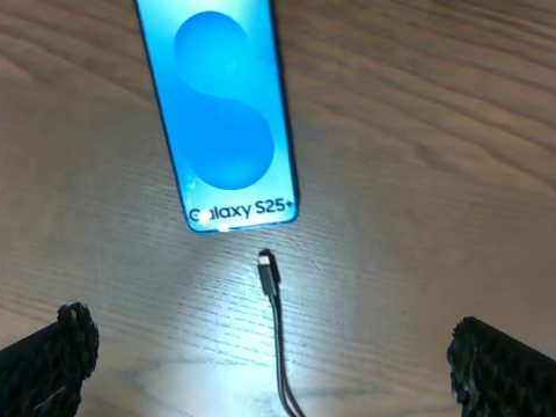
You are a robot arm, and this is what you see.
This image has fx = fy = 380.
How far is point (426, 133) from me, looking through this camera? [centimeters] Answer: 23.2 centimetres.
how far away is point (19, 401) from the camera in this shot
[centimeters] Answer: 7.3 centimetres.
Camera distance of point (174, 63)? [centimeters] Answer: 21.2 centimetres.
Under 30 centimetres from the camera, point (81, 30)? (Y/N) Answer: Y.
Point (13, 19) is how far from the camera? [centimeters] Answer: 21.3 centimetres.
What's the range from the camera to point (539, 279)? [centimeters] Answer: 26.5 centimetres.
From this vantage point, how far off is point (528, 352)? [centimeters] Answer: 7.4 centimetres.
